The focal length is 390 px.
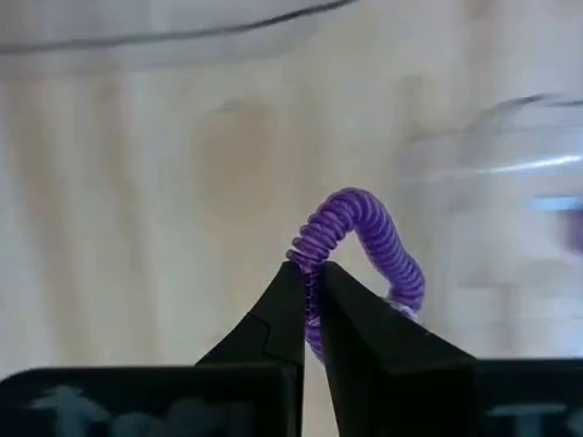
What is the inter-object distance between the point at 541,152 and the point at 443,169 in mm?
75

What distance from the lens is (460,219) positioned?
28.7 cm

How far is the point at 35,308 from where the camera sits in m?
0.26

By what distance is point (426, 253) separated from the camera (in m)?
0.29

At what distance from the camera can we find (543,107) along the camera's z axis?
283 mm

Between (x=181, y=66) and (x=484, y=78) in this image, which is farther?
(x=484, y=78)

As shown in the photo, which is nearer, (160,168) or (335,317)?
(335,317)

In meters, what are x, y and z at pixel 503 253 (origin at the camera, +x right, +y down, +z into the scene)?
(0.157, 0.026, 0.297)

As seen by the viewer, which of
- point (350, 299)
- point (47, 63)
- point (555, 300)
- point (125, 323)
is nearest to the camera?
point (350, 299)

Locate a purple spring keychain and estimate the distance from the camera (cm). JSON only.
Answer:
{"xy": [383, 240], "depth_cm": 11.6}

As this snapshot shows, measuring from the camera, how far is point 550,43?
0.28 meters

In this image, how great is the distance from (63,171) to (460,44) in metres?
0.27

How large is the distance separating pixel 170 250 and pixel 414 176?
0.17m

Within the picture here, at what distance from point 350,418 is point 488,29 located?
0.28 meters

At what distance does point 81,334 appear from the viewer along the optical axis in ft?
0.86

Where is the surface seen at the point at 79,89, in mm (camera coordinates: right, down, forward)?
(-131, -80, 239)

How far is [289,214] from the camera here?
0.886 feet

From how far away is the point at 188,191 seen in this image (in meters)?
0.26
